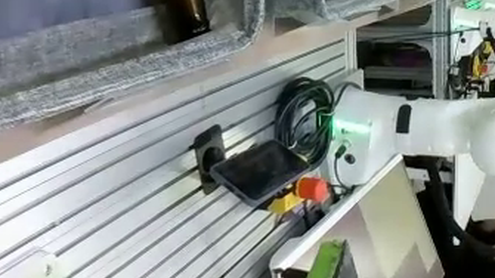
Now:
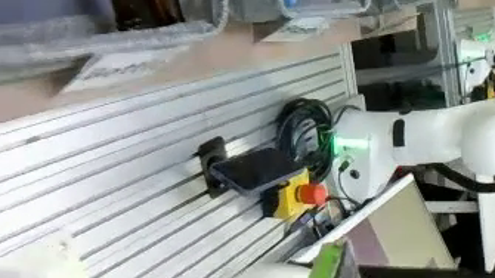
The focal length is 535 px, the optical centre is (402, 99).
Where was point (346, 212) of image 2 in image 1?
[336, 196]
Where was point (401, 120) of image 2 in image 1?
[407, 106]
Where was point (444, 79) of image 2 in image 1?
[433, 45]
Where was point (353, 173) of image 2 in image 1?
[349, 158]
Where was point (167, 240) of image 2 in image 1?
[157, 245]
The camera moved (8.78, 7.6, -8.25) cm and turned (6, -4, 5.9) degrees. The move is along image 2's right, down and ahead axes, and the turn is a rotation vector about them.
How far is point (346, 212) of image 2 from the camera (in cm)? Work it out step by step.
Same point in image 1: (336, 196)
Lens distortion: small
Corrected for the turn = (336, 196) rotated by (-6, 4, -5.9) degrees = (386, 259)
Parallax in y = 259 - 212 = 47 px
Pixels from centre = 259 - 99 = 160 px
Depth = (focal length * move down - pixels from centre * move ahead) / parallax = (535 * 7.6 - 160 * (-8.25)) / 47 = (4066 - (-1320)) / 47 = 5386 / 47 = 114.6 cm
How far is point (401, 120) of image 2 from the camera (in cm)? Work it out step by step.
Same point in image 1: (407, 106)
Lens distortion: small
Corrected for the turn = (407, 106) rotated by (-6, 4, -5.9) degrees = (448, 160)
Parallax in x = 448 - 401 = 47 px
Pixels from centre = 448 - 402 = 46 px
Depth = (focal length * move right - pixels from centre * move ahead) / parallax = (535 * 8.78 - 46 * (-8.25)) / 47 = (4697.3 - (-379.5)) / 47 = 5076.8 / 47 = 108.0 cm
